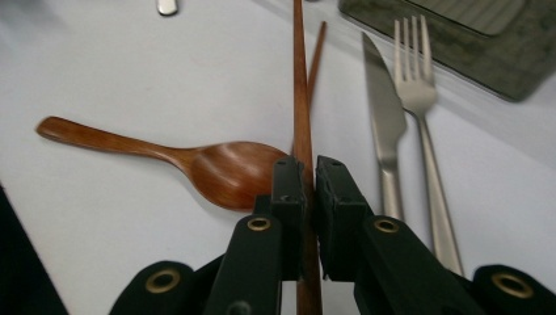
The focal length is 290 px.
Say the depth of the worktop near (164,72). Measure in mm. About 217 mm.
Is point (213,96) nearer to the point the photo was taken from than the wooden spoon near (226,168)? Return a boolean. False
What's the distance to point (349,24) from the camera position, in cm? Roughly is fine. About 23 cm.
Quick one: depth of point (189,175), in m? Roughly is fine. About 0.16 m.
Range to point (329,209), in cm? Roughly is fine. About 7 cm.
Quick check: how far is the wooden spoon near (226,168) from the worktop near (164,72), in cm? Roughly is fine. About 11 cm.
